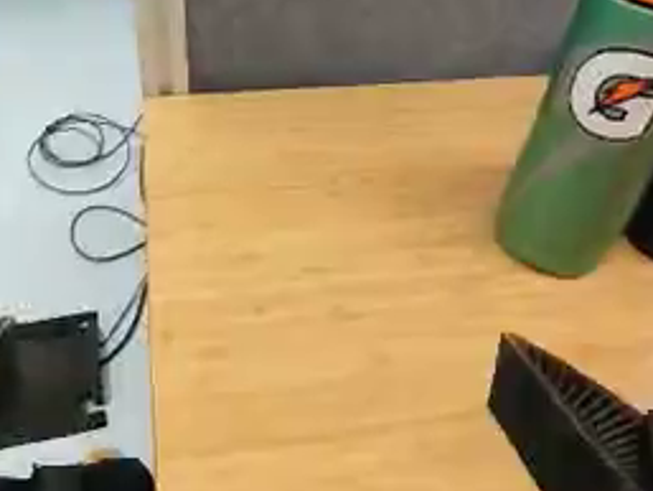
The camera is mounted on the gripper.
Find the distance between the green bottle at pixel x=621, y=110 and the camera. 34.9 cm
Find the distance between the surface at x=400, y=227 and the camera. 45.7 cm
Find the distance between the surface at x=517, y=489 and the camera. 32.4 cm
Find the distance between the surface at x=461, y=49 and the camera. 63.5 cm
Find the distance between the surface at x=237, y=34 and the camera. 55.5 cm
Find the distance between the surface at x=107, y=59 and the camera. 199.8 cm
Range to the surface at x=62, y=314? 120.9 cm
